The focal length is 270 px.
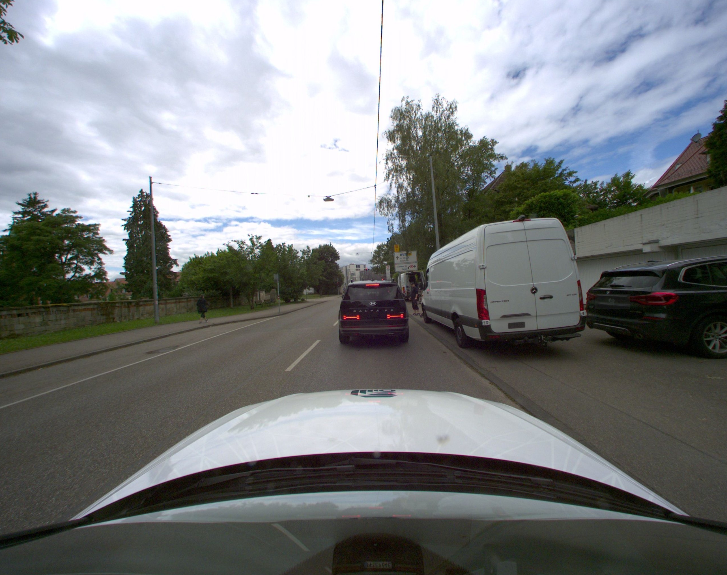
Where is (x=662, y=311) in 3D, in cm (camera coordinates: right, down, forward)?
(490, 39, 437)

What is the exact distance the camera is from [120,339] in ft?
36.1

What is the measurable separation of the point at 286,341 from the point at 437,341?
4.26 meters

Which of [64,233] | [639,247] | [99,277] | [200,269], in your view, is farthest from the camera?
[99,277]

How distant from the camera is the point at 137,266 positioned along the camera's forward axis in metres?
45.3

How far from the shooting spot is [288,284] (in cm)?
3392

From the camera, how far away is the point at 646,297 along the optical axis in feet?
15.0

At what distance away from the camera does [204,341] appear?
985 cm

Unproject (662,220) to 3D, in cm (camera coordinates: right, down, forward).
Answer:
(946, -209, 843)

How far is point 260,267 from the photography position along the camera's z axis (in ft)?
78.1

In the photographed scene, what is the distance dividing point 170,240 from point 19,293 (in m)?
19.0

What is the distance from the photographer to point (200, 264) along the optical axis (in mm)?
31400

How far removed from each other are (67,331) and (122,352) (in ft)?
27.3

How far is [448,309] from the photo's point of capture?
7.19 metres

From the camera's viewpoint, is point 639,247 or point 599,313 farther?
point 639,247

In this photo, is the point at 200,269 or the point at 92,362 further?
the point at 200,269

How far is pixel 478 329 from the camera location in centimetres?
525

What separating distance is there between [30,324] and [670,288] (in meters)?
21.5

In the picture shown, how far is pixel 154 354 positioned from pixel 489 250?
9402 millimetres

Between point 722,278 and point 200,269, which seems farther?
point 200,269

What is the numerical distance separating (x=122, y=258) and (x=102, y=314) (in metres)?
38.3

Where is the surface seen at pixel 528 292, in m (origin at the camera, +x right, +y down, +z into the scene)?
(3.02, 0.09, 4.93)

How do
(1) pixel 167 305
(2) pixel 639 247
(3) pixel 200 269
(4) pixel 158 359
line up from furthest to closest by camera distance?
(3) pixel 200 269
(1) pixel 167 305
(2) pixel 639 247
(4) pixel 158 359
